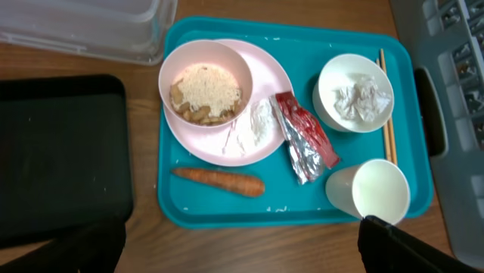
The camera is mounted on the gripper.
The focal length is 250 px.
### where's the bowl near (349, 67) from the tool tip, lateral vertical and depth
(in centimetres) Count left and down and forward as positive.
[-16.4, -0.3, 31.5]

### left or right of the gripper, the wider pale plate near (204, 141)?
left

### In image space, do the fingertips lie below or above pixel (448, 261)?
above

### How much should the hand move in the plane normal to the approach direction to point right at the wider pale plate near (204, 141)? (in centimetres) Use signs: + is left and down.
[5.2, 8.4]

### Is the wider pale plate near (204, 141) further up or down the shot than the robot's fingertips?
up

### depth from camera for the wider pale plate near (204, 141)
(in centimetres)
34.2

